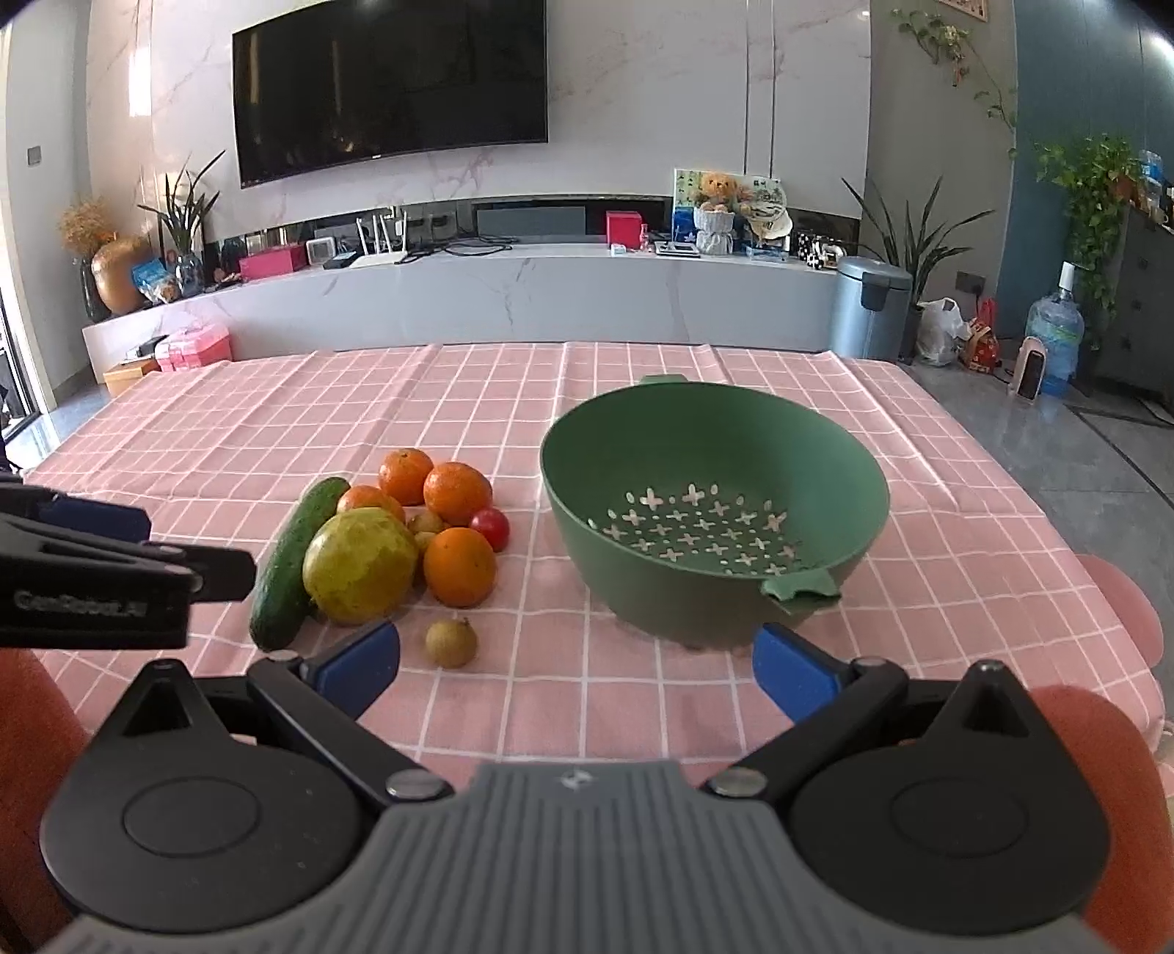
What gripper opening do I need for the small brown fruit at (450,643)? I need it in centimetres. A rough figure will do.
The estimated width of the small brown fruit at (450,643) is 3 cm.

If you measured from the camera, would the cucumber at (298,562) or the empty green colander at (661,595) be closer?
The nearer to the camera, of the cucumber at (298,562) and the empty green colander at (661,595), is the empty green colander.

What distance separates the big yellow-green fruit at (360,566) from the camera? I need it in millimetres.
Seen from the camera, the big yellow-green fruit at (360,566) lies at a depth of 265 mm.

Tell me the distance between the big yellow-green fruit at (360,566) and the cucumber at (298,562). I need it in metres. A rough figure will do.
The actual distance between the big yellow-green fruit at (360,566) and the cucumber at (298,562) is close to 0.06 m.

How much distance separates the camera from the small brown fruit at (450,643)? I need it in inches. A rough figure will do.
The small brown fruit at (450,643) has a depth from the camera of 10 in.

